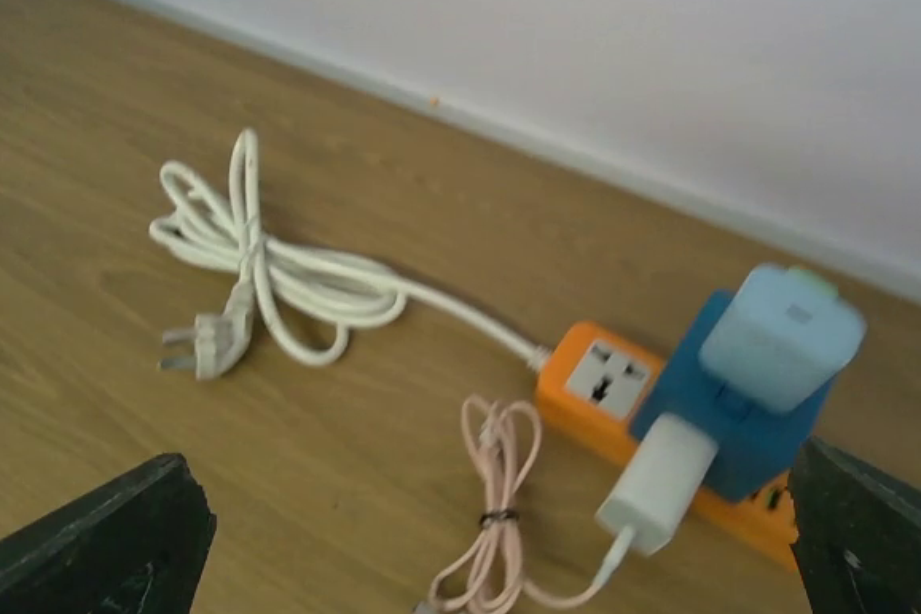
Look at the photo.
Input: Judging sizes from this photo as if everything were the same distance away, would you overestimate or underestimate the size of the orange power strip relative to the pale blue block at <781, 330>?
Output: underestimate
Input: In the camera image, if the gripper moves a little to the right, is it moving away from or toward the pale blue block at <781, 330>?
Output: toward
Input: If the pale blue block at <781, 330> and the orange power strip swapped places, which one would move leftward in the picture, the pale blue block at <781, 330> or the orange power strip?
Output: the pale blue block
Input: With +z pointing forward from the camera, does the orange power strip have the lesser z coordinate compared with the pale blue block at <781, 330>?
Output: no
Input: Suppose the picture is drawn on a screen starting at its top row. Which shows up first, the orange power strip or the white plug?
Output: the orange power strip
